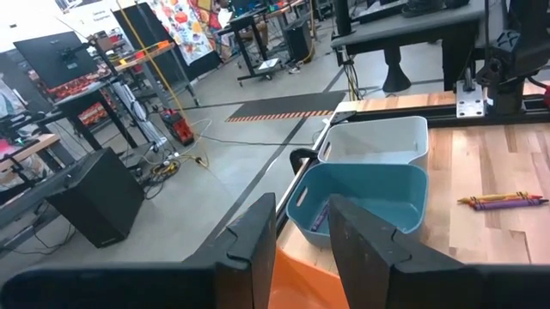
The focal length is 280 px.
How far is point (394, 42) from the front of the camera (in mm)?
901

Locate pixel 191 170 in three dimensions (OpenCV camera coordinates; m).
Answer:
(-0.859, 0.133, 2.774)

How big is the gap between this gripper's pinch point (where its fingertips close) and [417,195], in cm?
39.9

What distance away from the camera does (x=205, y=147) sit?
10.188 feet

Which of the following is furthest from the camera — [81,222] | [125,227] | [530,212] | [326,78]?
[326,78]

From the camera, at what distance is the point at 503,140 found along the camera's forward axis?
52.7cm

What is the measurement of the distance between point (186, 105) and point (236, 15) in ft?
5.46

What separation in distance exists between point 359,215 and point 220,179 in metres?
2.43

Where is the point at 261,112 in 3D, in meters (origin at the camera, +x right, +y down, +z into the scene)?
(-0.193, -0.554, 3.424)

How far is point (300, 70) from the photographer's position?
13.919 feet

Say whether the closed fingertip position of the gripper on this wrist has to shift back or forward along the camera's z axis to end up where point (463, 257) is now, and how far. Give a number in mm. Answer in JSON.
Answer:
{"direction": "forward", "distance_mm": 266}

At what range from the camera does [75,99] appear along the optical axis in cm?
274.2

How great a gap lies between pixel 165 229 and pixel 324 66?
10.071 ft

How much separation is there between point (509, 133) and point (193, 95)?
4597 mm

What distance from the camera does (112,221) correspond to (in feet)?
6.82

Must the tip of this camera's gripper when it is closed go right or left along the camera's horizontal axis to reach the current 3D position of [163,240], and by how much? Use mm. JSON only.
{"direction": "left", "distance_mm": 833}

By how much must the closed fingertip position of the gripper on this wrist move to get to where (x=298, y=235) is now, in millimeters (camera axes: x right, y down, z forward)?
(29, 124, 398)

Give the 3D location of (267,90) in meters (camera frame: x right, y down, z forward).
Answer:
(-0.139, -0.952, 3.986)

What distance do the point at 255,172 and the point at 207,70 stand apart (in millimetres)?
4183

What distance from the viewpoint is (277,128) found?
290.7 cm

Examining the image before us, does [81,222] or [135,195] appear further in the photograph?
[135,195]

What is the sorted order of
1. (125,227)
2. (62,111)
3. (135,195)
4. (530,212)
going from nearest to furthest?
(530,212) → (125,227) → (135,195) → (62,111)

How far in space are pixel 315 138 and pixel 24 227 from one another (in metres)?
2.96

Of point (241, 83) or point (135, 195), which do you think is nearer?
point (135, 195)

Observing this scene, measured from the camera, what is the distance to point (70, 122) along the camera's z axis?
275.2cm

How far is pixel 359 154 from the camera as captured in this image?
0.64 m

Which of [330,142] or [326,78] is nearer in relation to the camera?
[330,142]
